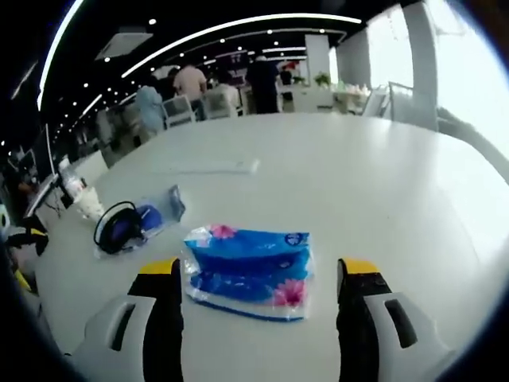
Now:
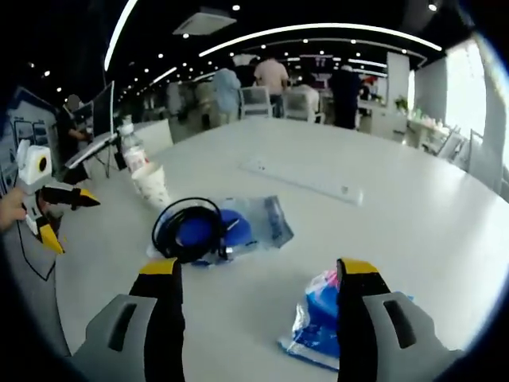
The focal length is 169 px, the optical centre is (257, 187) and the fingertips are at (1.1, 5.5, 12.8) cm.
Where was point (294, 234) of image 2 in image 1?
[185, 206]
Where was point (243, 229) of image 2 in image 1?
[154, 215]
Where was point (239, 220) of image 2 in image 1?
[150, 209]
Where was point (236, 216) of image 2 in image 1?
[148, 207]
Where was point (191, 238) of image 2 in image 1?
[120, 232]
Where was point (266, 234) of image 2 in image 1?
[168, 213]
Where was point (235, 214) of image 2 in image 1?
[148, 206]
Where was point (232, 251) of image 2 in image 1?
[145, 231]
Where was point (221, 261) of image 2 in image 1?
[140, 242]
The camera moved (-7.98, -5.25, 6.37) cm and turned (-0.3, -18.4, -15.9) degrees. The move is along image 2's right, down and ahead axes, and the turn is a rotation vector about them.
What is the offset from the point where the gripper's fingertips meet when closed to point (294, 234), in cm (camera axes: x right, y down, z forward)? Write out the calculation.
Match in image 1: (185, 206)
Lens distortion: too large to triangulate
Estimated depth ≈ 23.5 cm
Right of the camera ≈ 5.2 cm
Down from the camera ≈ 6.7 cm
Offset = (right, down, depth) − fingertips = (5.2, 6.7, 23.5) − (1.1, 5.5, 12.8) = (4.1, 1.2, 10.7) cm
Between the fingers? no
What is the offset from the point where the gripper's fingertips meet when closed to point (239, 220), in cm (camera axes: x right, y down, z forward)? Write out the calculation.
Match in image 1: (150, 209)
Lens distortion: large, but it has little effect on this depth
With the camera's turn undone = (150, 209) rotated by (0.3, 18.4, 15.9) degrees = (213, 186)
Disparity in y = 186 − 220 = -34 px
Pixels from centre = 186 − 187 = -1 px
Depth = (focal length × move down − pixels from centre × move ahead) ÷ disparity = (169 × (-5.25) − (-1) × 6.37) ÷ (-34) = (-887.25 − (-6.37)) ÷ (-34) = -880.88 ÷ (-34) = 25.9 cm
Right of the camera = (x − centre x) × depth ÷ focal length = (239 − 257) × 25.9 ÷ 169 = -2.8 cm
Down from the camera = (y − centre y) × depth ÷ focal length = (220 − 187) × 25.9 ÷ 169 = 5.1 cm
Offset = (right, down, depth) − fingertips = (-2.8, 5.1, 25.9) − (1.1, 5.5, 12.8) = (-3.9, -0.4, 13.1) cm
Between the fingers? no
